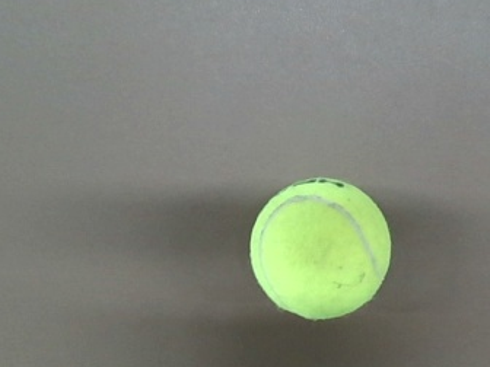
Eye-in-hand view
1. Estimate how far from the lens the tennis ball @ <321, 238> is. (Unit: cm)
24.3 centimeters
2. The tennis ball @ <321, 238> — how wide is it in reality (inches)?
2.5 inches
